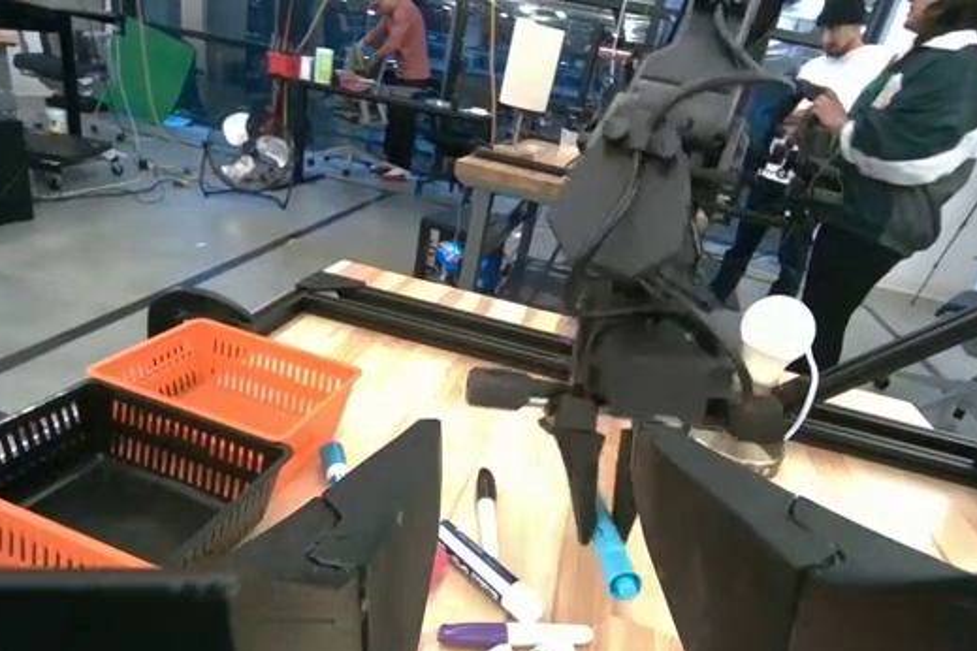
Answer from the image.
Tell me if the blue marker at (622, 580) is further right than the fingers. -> Yep.
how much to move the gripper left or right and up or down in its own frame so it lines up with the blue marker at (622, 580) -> It's 6.5 centimetres right and 18.4 centimetres down.
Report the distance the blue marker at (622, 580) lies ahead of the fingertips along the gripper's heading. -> 17.7 centimetres ahead.
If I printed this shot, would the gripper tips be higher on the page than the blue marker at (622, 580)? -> Yep.
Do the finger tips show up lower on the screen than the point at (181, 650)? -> Nope.
